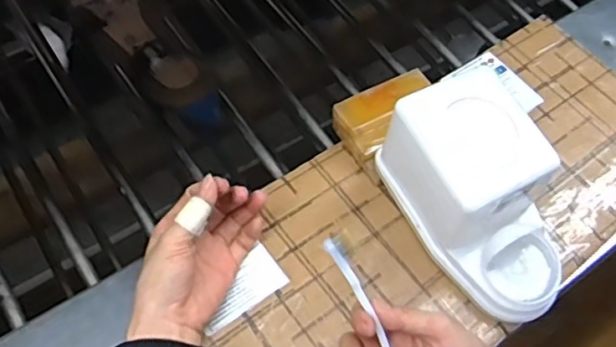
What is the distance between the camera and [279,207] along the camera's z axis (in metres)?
0.568

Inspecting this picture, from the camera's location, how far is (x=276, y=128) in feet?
3.513

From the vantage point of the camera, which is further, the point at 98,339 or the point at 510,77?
the point at 510,77

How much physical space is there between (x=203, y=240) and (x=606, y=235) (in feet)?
1.179

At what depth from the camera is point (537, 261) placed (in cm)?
50.3

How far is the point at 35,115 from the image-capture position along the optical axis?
103.9cm

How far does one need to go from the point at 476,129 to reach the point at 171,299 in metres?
0.260

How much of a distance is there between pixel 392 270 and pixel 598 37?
38.8cm

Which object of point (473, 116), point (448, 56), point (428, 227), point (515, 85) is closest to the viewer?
point (473, 116)

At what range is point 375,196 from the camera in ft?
1.855

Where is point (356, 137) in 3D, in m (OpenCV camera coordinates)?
(0.047, -0.033, 0.568)

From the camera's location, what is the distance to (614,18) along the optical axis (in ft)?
2.283

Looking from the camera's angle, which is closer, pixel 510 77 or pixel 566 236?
pixel 566 236

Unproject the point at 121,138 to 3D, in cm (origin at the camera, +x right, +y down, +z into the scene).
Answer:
(-27.3, -5.5, 99.0)

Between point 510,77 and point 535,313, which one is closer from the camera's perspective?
point 535,313

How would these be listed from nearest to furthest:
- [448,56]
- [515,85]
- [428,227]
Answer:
[428,227] < [515,85] < [448,56]

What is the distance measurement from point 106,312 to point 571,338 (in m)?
1.084

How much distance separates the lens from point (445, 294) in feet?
1.701

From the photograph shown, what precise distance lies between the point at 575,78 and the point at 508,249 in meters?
0.242

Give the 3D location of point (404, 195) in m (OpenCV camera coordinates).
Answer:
(0.087, 0.019, 0.536)

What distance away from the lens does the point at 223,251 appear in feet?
1.729

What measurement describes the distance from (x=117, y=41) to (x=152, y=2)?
0.208 feet

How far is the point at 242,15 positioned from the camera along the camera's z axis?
1.122 metres
